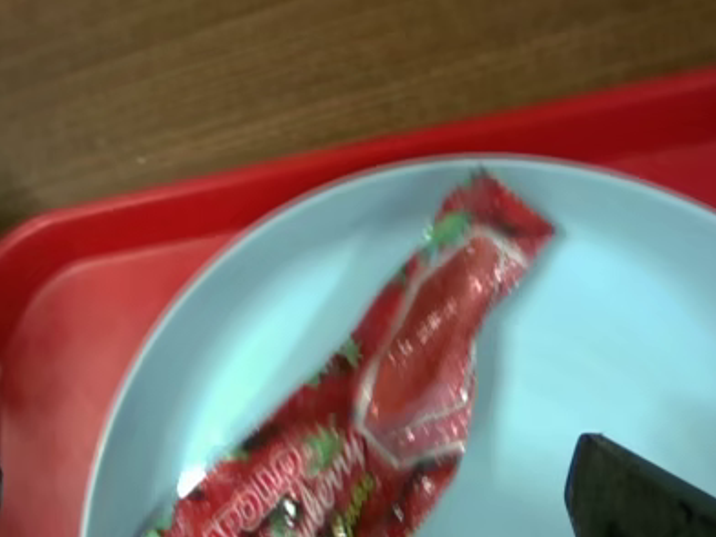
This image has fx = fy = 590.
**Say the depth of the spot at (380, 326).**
14.6 cm.

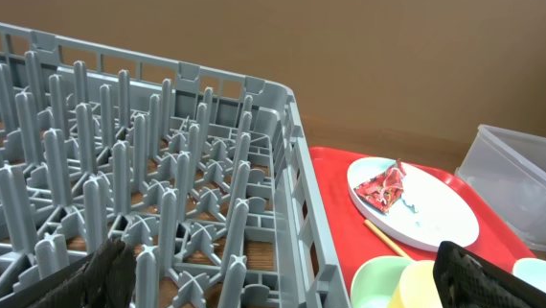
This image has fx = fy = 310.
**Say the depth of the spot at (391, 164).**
49.4 cm.

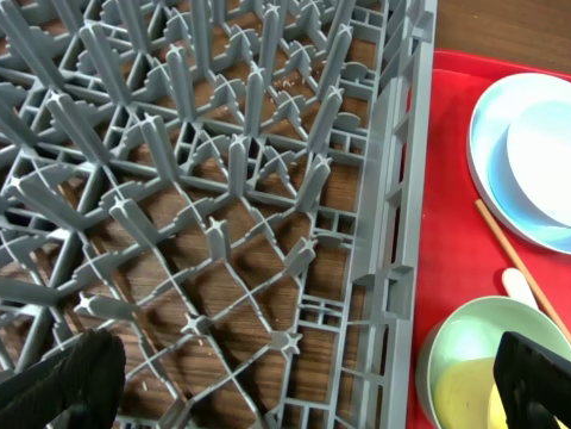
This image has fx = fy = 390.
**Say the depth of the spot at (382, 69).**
35.9 cm.

